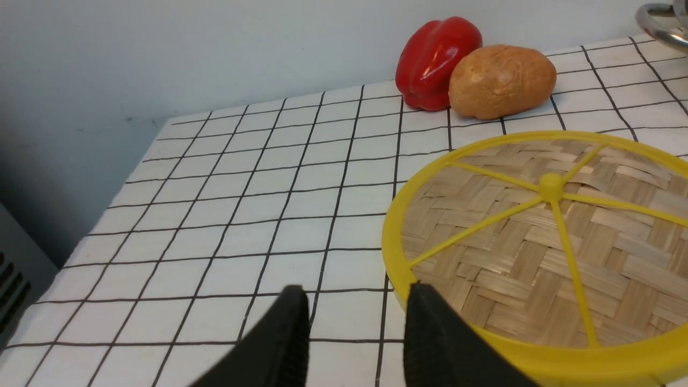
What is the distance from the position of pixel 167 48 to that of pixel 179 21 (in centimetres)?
3.7

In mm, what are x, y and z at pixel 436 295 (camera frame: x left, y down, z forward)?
(-20, 22, 108)

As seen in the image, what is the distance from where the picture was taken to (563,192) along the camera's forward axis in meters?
0.299

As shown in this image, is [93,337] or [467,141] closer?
[93,337]

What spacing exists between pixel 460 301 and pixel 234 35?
0.391m

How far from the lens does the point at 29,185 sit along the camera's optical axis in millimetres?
690

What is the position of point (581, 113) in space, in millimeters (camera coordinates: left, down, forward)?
(-207, -76, 430)

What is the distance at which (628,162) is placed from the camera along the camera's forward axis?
33.3cm

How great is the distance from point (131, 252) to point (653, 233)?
0.386 meters

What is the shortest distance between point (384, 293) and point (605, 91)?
296 mm

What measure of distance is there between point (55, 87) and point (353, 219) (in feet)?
1.414

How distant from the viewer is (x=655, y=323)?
0.244 m

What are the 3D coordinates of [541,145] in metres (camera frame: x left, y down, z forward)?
(-0.148, -0.041, 0.371)

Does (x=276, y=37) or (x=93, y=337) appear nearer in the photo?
(x=93, y=337)

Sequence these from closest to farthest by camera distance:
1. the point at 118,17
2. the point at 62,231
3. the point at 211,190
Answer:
the point at 211,190
the point at 118,17
the point at 62,231

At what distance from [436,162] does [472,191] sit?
0.206 feet

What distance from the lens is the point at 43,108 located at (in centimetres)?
60.4

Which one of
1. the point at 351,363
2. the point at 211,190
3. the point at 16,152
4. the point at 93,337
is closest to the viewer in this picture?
the point at 351,363

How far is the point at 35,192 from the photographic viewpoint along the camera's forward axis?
700mm

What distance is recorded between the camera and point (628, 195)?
30.0 cm

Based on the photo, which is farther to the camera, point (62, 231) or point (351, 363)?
point (62, 231)

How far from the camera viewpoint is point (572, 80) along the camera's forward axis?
0.477 metres

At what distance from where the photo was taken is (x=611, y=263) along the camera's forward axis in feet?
0.875
